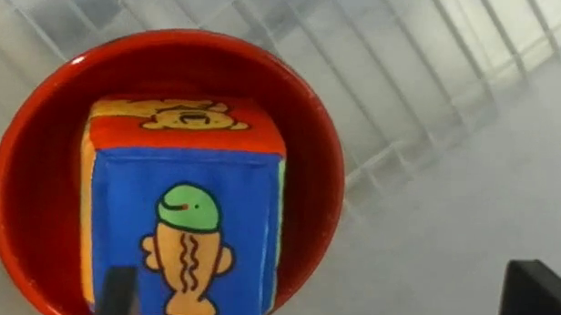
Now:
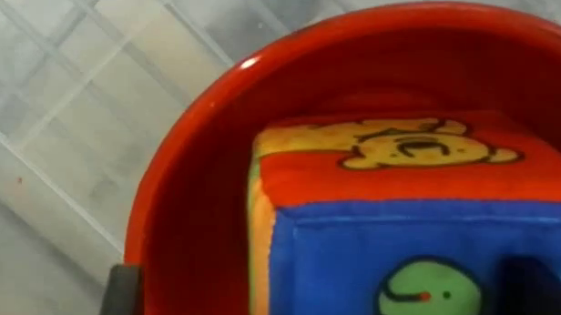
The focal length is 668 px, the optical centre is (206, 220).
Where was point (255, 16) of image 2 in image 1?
[80, 24]
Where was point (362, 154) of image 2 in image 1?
[156, 120]
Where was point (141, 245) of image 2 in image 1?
[2, 178]
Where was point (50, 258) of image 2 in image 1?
out of view
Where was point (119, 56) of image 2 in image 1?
out of view
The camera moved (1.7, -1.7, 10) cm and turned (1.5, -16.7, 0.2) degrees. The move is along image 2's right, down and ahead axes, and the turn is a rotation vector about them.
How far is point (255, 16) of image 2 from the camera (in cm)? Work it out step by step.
Match in image 1: (80, 24)
Lens distortion: small
Corrected for the turn = (80, 24) rotated by (-1.5, 16.7, -0.2) degrees = (276, 45)
Parallax in y = 45 - 16 = 29 px
Pixels from centre = 45 - 220 = -175 px
Depth = (focal length · move down - pixels from centre · move ahead) / parallax = (668 · (-1.7) - (-175) · 10) / 29 = (-1135.6 - (-1750)) / 29 = 614.4 / 29 = 21.2 cm
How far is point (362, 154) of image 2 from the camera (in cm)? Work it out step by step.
Match in image 1: (156, 120)
Lens distortion: small
Corrected for the turn = (156, 120) rotated by (-1.5, 16.7, -0.2) degrees = (353, 136)
Parallax in y = 136 - 154 = -18 px
Pixels from centre = 136 - 220 = -84 px
Depth = (focal length · move down - pixels from centre · move ahead) / parallax = (668 · (-1.7) - (-84) · 10) / (-18) = (-1135.6 - (-840)) / (-18) = -295.6 / (-18) = 16.4 cm
